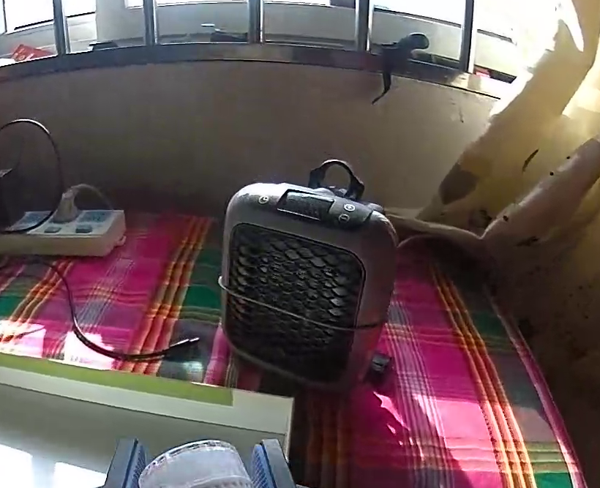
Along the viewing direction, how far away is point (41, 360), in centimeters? 25.7
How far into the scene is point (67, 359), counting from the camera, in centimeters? 30.2
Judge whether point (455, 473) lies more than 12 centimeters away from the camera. yes
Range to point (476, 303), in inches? 17.8
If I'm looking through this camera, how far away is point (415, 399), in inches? 12.4
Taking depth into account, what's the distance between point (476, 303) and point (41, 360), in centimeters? 41.2
